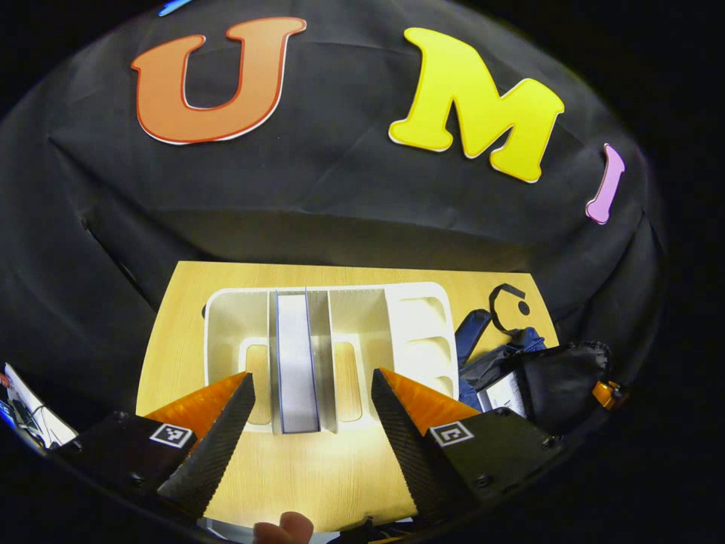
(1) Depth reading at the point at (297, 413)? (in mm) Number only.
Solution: 143
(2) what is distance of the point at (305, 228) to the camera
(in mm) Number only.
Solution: 449
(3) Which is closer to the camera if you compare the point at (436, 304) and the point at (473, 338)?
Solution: point at (436, 304)
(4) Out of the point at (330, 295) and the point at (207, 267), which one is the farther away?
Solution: point at (207, 267)
